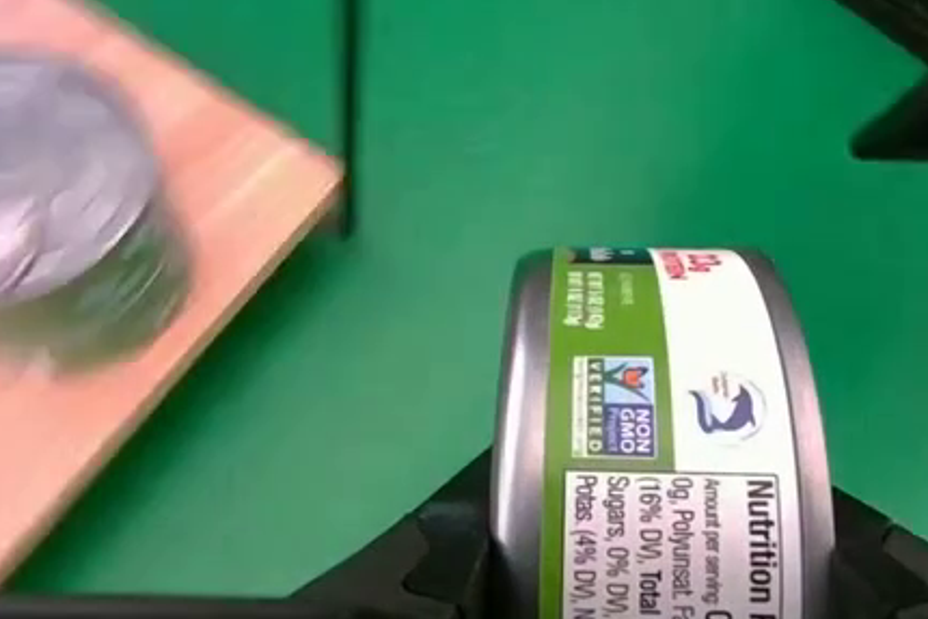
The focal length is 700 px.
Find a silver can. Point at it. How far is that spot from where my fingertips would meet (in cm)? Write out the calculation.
Where the fingertips would meet: at (604, 465), depth ≈ 11.0 cm
Silver can: at (7, 221), depth ≈ 18.9 cm
Ahead = object depth − fingertip depth = 18.9 − 11.0 = 7.9 cm
Right of the fingertips ≈ -15.5 cm
Down from the fingertips ≈ -5.2 cm
Total distance = √(ahead² + right² + down²) = √(7.9² + (-15.5)² + (-5.2)²) = 18.2 cm
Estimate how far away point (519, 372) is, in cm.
8.5
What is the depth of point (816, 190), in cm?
41.7
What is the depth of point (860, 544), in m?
0.070
